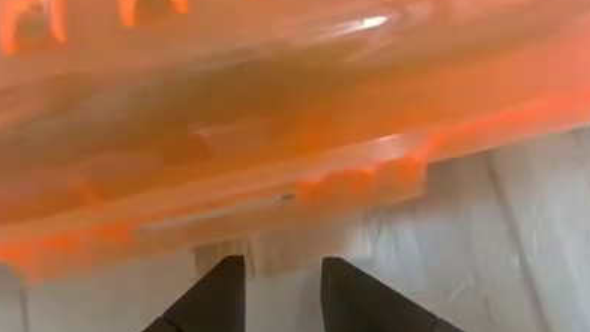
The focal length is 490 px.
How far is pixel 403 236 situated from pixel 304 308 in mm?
30

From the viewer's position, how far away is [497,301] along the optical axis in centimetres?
12.1

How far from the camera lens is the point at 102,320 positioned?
4.54 inches

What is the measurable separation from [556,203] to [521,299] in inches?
1.02

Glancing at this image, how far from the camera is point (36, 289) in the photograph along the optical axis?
0.384 feet

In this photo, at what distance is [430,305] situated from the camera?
0.120 metres

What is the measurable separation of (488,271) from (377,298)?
0.050 m

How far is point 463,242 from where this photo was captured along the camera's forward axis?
0.409 ft

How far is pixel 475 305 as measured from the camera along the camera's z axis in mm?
120

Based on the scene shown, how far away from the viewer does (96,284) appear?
11.8cm

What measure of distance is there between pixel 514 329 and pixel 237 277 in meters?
0.070

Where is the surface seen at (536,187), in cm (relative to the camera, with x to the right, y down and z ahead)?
(6.0, 0.5, 13.0)

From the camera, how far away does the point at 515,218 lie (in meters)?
0.127

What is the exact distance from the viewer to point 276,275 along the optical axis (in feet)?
0.395

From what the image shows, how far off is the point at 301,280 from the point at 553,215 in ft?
0.210

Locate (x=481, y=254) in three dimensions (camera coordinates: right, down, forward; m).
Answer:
(0.045, 0.022, 0.124)

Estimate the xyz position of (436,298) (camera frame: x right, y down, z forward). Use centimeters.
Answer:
(3.3, 3.2, 12.0)
